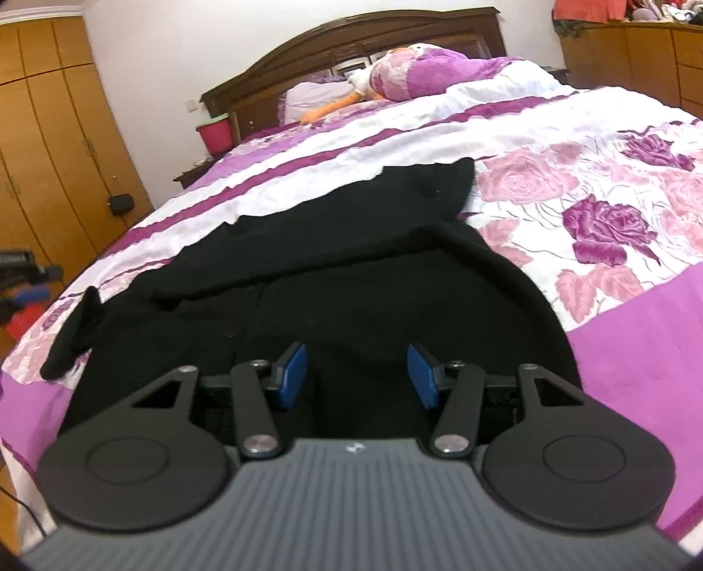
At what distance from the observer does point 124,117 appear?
2055 mm

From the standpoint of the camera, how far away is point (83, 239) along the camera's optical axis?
1.706m

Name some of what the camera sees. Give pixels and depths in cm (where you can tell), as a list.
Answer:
- orange soft toy [334, 108]
- pink bucket [215, 134]: 196.0 cm
- dark headboard [352, 48]: 179.5 cm
- bed cover [593, 207]: 22.7 cm
- black knit garment [352, 272]: 25.3 cm

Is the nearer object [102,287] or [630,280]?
[630,280]

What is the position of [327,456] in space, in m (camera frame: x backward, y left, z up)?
(-0.053, 0.005, -0.034)

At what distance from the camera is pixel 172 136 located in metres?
2.182

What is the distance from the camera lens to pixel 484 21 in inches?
62.39

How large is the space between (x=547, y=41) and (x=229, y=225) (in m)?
2.510

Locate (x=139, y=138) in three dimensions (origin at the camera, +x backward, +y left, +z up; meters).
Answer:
(-2.179, 1.867, 1.139)

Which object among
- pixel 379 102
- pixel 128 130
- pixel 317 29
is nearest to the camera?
pixel 379 102

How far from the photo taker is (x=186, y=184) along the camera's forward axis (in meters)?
1.990

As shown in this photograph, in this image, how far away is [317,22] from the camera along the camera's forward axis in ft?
5.626

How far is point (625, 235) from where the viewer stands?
0.187 meters

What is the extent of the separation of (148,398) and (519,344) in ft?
0.530

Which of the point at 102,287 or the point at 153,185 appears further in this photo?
the point at 153,185

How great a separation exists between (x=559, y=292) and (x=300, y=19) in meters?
2.351

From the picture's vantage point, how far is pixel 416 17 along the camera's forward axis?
1.636 metres

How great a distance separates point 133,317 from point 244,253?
0.513 ft
